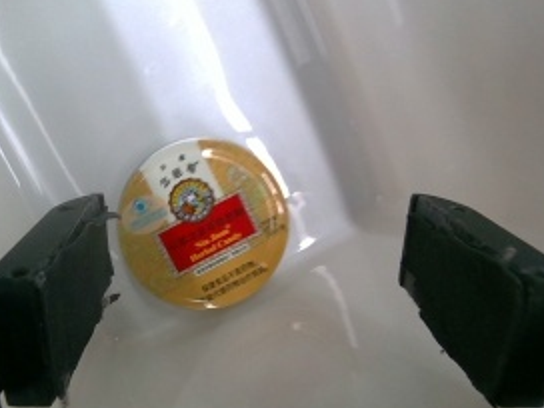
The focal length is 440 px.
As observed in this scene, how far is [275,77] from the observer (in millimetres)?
198

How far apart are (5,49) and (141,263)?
106 millimetres

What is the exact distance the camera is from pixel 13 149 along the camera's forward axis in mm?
173

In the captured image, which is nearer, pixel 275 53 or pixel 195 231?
pixel 195 231

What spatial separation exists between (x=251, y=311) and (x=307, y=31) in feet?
0.428

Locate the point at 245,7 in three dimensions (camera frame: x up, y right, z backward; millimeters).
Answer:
(87, -12, -191)

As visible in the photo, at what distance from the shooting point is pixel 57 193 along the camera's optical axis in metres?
0.180

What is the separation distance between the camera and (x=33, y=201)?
0.582 feet

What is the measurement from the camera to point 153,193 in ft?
0.545

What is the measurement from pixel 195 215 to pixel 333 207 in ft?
0.234

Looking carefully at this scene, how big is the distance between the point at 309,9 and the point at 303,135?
0.057 meters

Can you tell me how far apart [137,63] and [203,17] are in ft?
0.116

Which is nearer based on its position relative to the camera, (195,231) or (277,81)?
(195,231)

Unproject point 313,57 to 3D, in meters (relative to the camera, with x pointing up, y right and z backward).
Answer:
(0.067, 0.018, -0.201)

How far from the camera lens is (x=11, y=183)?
174mm

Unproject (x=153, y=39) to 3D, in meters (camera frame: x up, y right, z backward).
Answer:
(0.072, -0.052, -0.182)

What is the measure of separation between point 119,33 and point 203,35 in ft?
0.119

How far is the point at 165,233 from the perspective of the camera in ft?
0.553

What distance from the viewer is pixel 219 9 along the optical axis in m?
0.188

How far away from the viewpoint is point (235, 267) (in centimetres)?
17.7

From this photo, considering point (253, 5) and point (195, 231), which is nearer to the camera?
point (195, 231)
